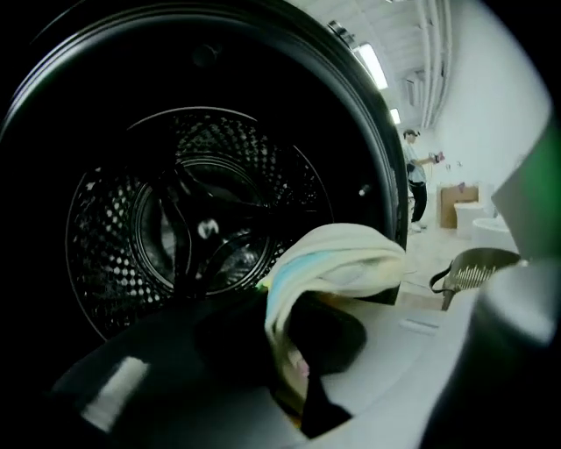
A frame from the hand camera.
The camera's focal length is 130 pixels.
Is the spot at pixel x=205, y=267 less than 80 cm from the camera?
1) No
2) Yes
2
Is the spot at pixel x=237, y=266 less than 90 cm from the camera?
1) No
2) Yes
2
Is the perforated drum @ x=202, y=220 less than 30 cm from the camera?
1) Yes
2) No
2
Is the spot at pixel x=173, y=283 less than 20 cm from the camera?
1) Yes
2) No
2
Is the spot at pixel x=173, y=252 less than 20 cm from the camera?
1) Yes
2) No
2
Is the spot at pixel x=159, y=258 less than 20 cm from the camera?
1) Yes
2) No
2
